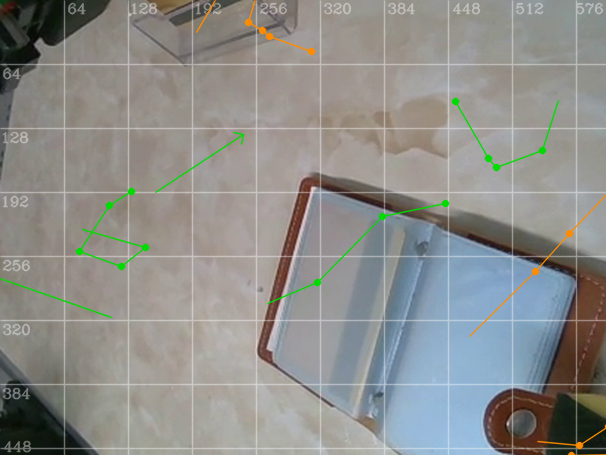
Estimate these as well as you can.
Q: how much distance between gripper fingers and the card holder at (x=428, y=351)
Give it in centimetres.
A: 16.6
